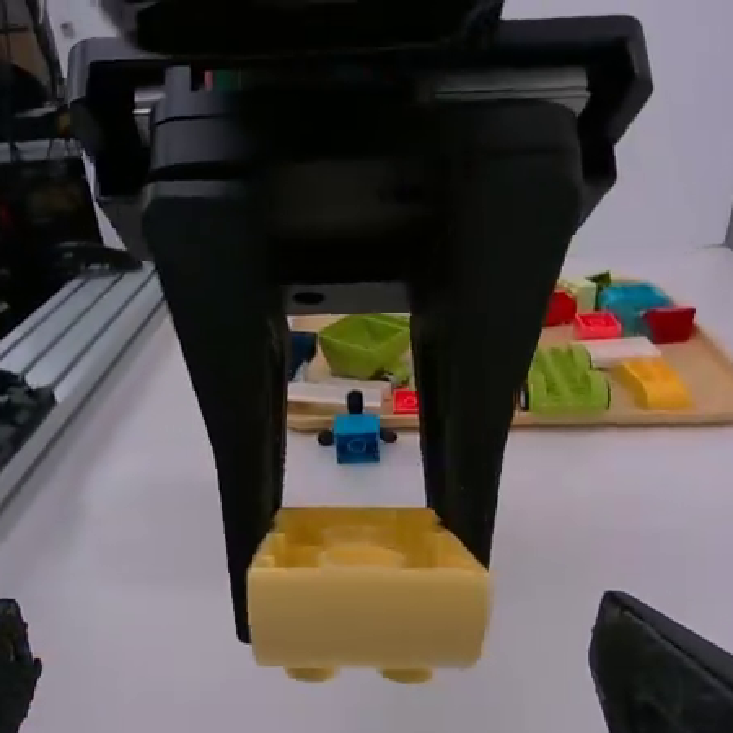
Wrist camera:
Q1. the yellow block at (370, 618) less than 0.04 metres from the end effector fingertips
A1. yes

